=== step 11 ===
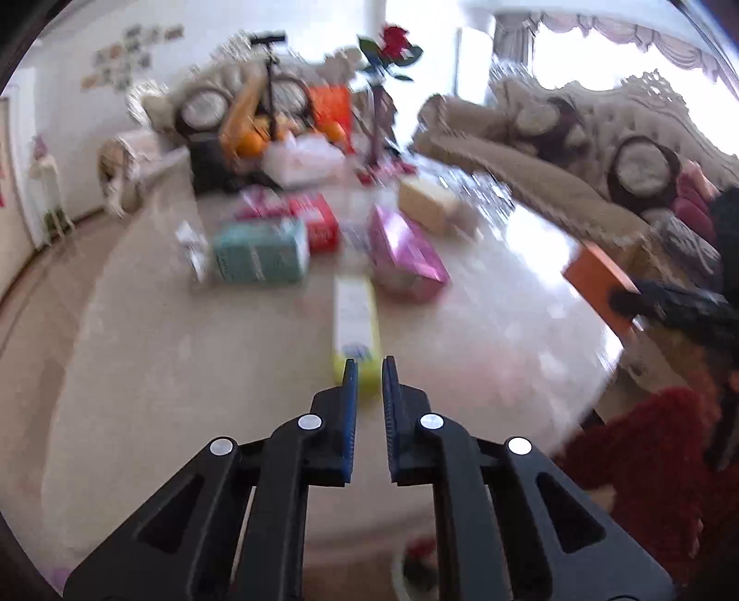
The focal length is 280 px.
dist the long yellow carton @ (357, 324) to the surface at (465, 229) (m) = 0.26
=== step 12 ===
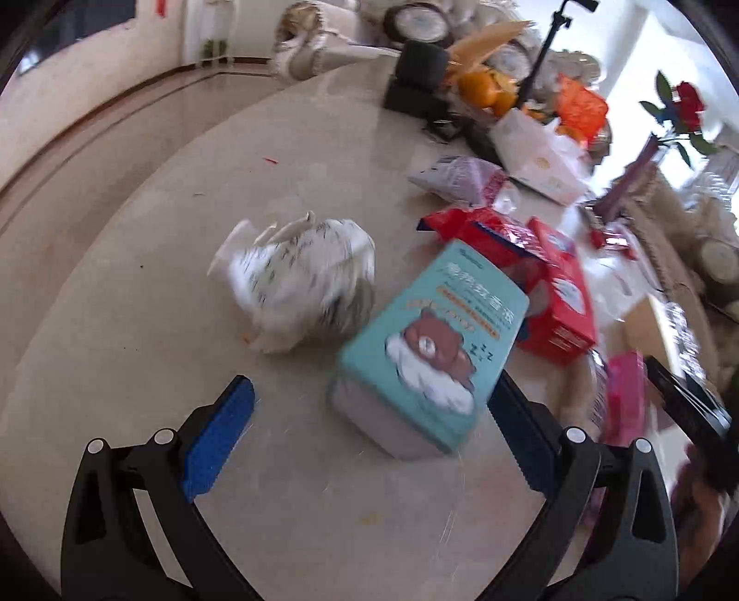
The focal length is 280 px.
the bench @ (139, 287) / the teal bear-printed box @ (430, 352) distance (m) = 0.15
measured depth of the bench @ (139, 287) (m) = 0.12
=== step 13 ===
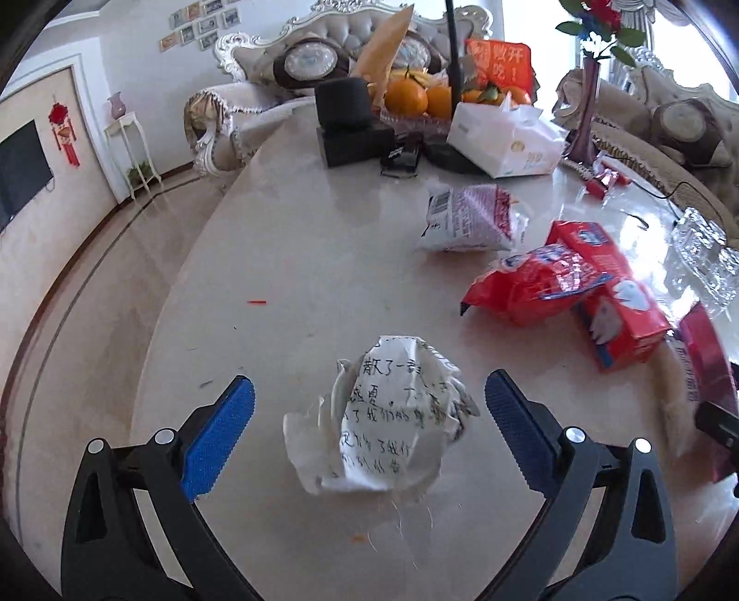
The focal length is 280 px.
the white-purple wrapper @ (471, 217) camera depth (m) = 0.17
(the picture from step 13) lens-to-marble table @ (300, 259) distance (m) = 0.22
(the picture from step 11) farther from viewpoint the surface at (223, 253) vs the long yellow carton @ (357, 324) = surface at (223, 253)
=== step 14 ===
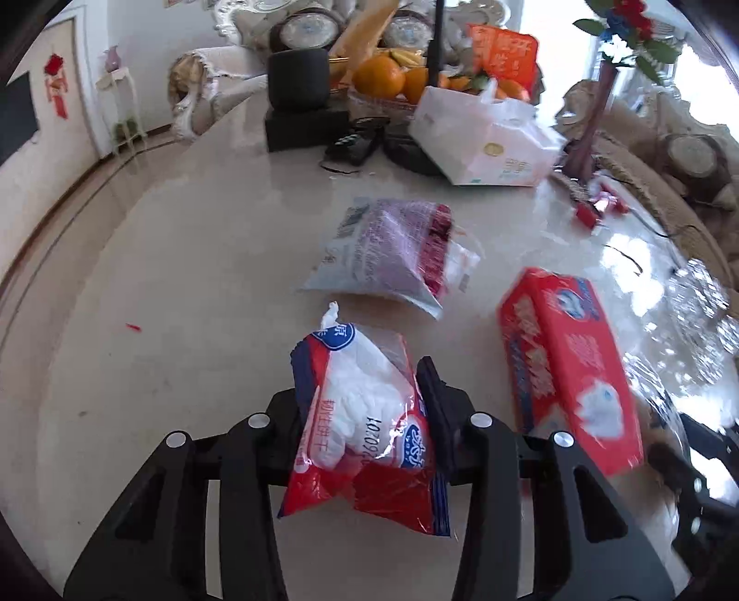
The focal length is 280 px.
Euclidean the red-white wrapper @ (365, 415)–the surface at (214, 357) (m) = 0.10
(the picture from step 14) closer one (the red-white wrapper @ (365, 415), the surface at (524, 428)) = red-white wrapper @ (365, 415)
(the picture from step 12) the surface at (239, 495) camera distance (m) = 0.08
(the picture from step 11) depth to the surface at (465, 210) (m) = 0.36
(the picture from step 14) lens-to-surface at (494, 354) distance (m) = 0.13
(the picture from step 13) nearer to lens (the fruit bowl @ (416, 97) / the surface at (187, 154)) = fruit bowl @ (416, 97)
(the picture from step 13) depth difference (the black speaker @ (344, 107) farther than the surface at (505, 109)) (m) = 0.09
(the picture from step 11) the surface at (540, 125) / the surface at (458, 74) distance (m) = 2.05
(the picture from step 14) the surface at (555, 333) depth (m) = 0.10
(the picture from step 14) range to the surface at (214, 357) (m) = 0.13
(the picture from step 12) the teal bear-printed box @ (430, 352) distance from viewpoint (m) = 0.09
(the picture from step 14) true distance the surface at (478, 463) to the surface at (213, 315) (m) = 0.15
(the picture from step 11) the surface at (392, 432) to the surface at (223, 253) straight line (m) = 0.23
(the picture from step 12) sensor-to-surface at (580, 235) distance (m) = 0.29
